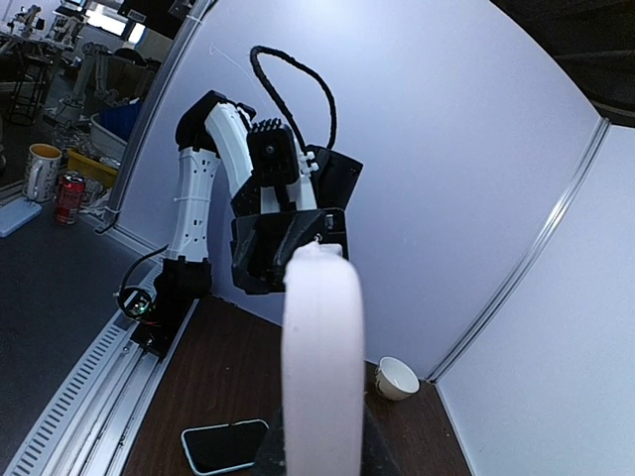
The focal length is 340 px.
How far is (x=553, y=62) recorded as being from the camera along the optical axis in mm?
644

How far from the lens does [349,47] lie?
0.628 metres

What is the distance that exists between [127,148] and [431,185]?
0.703m

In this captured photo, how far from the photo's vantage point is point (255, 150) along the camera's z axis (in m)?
0.255

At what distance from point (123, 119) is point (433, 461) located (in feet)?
3.902

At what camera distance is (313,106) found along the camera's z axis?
0.668m

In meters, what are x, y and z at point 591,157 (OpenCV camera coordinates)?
(0.767, -0.223, 0.727)

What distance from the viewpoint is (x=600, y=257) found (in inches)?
24.11

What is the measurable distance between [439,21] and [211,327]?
82.2cm

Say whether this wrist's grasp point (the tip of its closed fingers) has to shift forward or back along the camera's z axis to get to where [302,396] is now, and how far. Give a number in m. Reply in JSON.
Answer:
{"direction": "back", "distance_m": 0.043}

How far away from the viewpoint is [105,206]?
2.288ft

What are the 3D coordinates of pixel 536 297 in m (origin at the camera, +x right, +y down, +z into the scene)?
(0.563, 0.165, 0.754)

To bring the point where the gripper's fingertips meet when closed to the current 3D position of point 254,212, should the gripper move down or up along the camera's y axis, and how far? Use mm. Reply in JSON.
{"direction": "up", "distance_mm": 81}

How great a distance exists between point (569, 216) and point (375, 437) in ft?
3.165

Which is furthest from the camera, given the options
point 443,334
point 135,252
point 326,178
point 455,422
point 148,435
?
point 443,334

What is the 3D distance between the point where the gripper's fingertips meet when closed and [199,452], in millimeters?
420

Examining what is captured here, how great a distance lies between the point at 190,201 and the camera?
20.87 inches

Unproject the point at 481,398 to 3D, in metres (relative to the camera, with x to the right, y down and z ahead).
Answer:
(0.419, 0.428, 0.747)

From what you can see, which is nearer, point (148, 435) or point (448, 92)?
point (148, 435)

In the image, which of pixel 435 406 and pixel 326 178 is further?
pixel 435 406

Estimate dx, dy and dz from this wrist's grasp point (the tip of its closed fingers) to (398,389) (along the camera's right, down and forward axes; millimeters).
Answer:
(167, 286, 589)

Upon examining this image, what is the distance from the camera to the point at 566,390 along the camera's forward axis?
0.543 meters

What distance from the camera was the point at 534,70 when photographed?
653 millimetres

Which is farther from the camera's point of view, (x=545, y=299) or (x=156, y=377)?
(x=545, y=299)

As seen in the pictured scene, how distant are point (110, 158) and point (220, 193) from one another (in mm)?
431

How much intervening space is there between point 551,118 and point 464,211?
0.355 metres

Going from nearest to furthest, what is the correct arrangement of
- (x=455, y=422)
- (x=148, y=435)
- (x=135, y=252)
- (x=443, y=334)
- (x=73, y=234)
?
(x=148, y=435)
(x=73, y=234)
(x=135, y=252)
(x=455, y=422)
(x=443, y=334)
